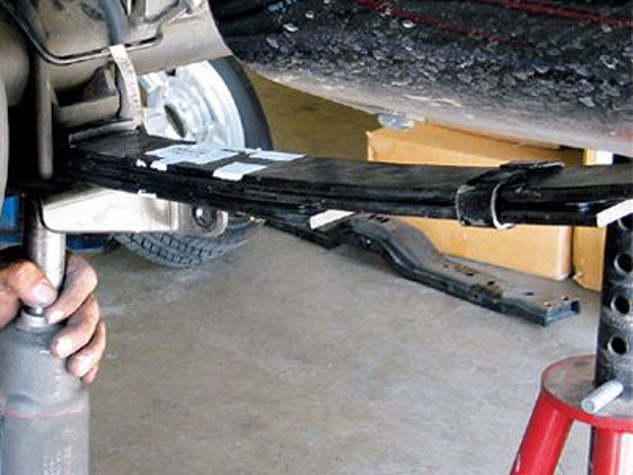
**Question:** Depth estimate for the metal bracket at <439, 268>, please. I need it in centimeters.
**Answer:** 277.0 centimeters

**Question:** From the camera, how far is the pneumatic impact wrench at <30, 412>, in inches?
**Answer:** 55.4 inches

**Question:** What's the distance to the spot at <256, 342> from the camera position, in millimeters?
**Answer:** 2568 millimeters

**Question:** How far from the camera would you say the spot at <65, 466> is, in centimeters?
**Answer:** 142.6 centimeters

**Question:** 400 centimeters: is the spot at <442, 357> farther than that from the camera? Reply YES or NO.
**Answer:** NO

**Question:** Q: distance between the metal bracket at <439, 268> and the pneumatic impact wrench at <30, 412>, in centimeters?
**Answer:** 147.0 centimeters

